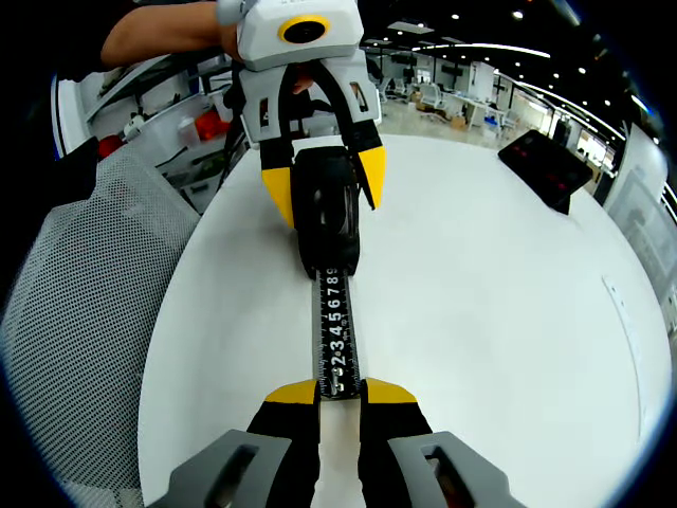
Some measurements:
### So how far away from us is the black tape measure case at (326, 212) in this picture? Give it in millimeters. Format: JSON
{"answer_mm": 142}

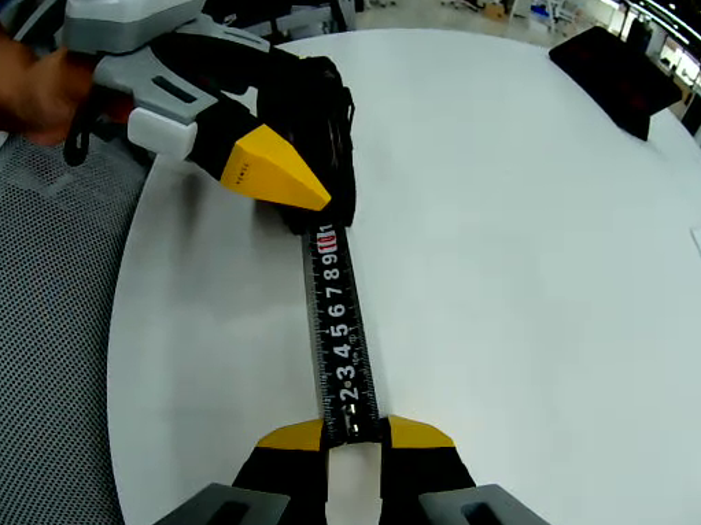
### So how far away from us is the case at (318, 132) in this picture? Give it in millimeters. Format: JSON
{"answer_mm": 137}

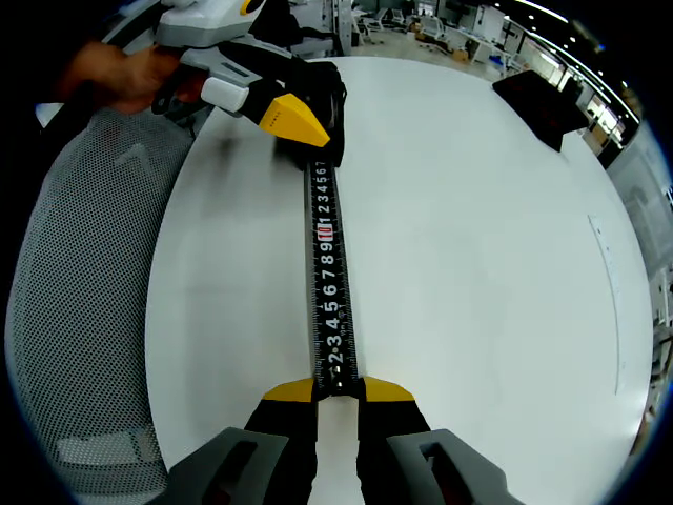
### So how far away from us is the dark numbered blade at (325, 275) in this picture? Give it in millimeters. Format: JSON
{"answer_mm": 127}

